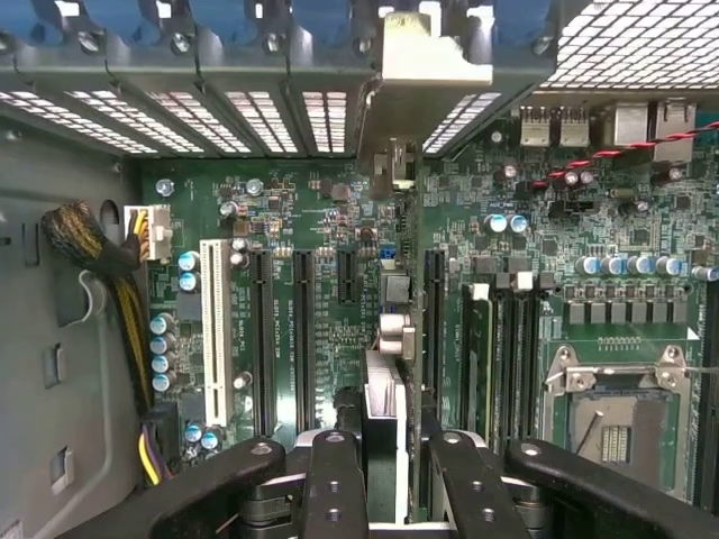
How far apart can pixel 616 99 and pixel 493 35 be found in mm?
114

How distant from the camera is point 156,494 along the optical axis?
84 millimetres

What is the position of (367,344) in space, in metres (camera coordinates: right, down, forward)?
(0.005, 0.034, 0.215)

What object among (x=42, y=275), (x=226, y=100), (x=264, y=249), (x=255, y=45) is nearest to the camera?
(x=255, y=45)

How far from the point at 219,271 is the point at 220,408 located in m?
0.063

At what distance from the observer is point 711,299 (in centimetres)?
21.9

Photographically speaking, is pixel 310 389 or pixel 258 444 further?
pixel 310 389

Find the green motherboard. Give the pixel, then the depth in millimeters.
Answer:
[327, 226], 211 millimeters

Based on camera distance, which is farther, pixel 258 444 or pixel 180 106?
pixel 180 106

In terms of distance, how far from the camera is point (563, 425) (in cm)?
22.1

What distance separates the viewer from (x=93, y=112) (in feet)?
0.420

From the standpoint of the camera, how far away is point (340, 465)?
94 millimetres

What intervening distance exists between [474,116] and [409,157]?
0.030 m

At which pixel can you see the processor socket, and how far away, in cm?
(615, 417), 22.0 cm

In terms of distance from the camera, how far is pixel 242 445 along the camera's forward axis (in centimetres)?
10.3

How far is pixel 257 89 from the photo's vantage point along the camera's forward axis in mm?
112

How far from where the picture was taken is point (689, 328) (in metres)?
0.221

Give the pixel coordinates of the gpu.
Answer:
[383,421]

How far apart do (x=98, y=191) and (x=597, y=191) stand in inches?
8.89

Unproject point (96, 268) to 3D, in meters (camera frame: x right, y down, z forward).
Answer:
(-0.088, -0.002, 0.147)
